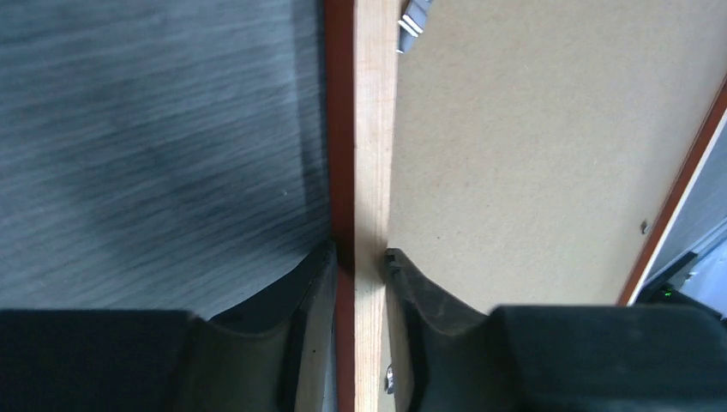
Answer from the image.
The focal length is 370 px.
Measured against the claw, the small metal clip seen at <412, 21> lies right.
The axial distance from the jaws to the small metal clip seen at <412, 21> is 4.5 centimeters.
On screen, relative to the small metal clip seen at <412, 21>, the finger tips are lower.
